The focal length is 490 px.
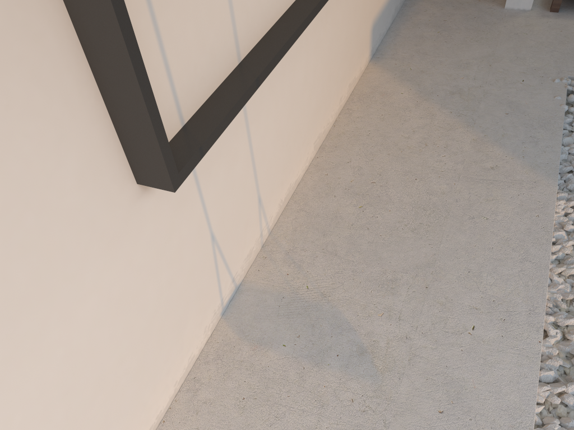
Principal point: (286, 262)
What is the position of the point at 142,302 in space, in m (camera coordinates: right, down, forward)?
(-0.39, 0.11, 1.32)

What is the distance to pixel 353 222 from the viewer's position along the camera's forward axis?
2091 mm

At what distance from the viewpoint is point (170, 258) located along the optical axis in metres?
1.40

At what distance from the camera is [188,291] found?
60.8 inches

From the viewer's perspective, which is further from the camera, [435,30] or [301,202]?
[435,30]

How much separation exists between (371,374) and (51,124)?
1.19m

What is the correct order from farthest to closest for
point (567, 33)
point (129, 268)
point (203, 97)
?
point (567, 33) > point (203, 97) > point (129, 268)

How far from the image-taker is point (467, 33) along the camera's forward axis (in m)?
3.08

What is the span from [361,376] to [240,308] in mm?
515

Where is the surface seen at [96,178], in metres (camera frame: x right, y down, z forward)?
(-0.40, -0.18, 1.04)

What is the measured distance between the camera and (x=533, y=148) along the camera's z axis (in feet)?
7.59

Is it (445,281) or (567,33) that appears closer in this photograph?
(445,281)

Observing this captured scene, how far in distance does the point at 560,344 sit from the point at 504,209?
627 mm

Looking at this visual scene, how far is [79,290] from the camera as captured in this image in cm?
108

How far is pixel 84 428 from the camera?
1.22m

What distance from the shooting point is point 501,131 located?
2.41 metres

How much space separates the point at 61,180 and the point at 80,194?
0.06 metres

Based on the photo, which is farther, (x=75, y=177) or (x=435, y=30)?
(x=435, y=30)

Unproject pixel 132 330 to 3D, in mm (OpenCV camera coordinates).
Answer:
(-408, 182, 1309)

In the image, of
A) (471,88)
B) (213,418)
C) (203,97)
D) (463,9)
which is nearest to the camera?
(203,97)

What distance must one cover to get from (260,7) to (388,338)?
44.9 inches

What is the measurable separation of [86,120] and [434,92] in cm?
218

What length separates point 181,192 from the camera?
1369 mm
